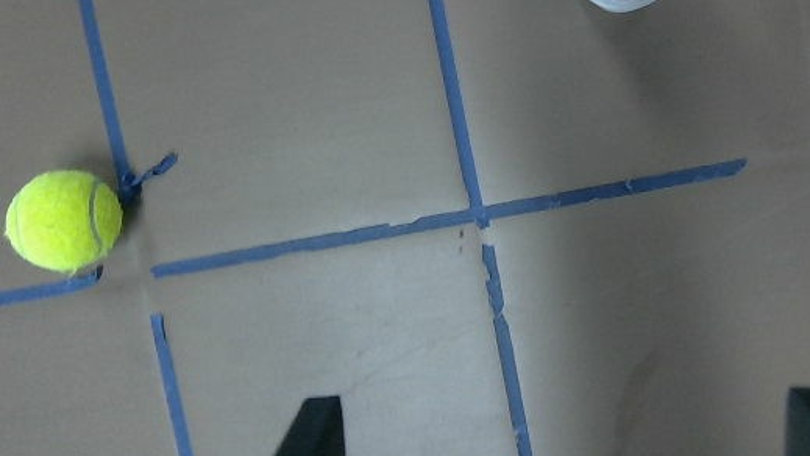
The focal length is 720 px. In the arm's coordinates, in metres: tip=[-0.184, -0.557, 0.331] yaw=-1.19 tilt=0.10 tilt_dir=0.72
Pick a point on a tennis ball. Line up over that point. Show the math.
Tennis ball: pixel (64, 217)
Spot straight below the gripper: (542, 224)
Gap right in the picture: about -0.302 m
Gap up in the picture: about 0.016 m
Picture right, in the arm's axes = (cos(yaw), sin(yaw)) = (cos(-1.19), sin(-1.19)) = (0.372, -0.928)
Picture up, in the arm's axes = (-sin(yaw), cos(yaw)) = (0.928, 0.372)
Move = gap right * picture right + gap up * picture up = -0.302 * (0.372, -0.928) + 0.016 * (0.928, 0.372) = (-0.097, 0.286) m
Target = tip + move = (-0.184, -0.557) + (-0.097, 0.286) = (-0.281, -0.271) m
Length of the move = sqrt((-0.097)^2 + 0.286^2) = 0.302 m
Lined up before the move (within 0.02 m)? 0.302 >= 0.02, so no
